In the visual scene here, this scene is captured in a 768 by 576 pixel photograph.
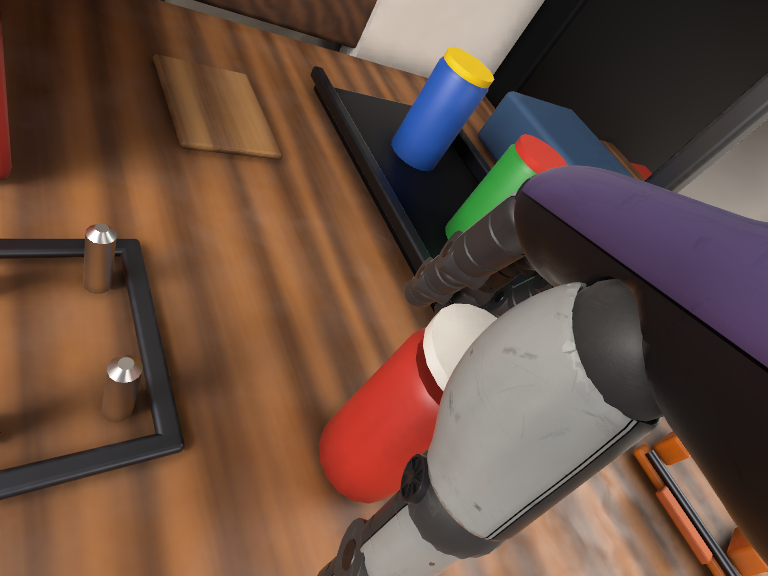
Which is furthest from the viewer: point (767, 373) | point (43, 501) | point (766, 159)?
point (766, 159)

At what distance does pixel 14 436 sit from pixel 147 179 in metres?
0.22

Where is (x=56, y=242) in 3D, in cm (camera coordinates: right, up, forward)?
(-21.3, 3.0, 30.0)

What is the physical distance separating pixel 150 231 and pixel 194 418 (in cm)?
15.2

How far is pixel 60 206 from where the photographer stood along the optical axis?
32.6cm

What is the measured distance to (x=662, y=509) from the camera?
1.417 ft

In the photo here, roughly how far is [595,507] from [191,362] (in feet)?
1.15

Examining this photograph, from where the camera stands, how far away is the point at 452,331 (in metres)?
0.23

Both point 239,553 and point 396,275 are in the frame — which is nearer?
point 239,553

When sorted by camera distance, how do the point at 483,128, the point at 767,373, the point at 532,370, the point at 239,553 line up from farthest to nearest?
the point at 483,128
the point at 239,553
the point at 532,370
the point at 767,373

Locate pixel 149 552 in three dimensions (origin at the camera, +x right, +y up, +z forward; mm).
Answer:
(-119, -134, 233)

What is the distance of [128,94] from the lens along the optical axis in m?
0.43

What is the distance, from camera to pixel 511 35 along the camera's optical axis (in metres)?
0.83

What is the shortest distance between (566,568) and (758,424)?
33.1 cm

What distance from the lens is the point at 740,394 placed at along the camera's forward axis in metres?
0.08

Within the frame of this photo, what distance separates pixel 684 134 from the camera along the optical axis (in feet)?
4.19

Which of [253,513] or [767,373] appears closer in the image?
[767,373]

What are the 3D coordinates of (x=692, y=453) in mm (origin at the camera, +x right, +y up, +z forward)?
(65, -35, 97)

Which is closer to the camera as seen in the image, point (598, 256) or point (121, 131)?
point (598, 256)

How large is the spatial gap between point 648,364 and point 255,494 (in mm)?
240

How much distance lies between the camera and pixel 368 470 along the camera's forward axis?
10.58 inches

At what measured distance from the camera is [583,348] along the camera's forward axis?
0.12 meters

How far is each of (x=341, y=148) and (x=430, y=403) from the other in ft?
1.31
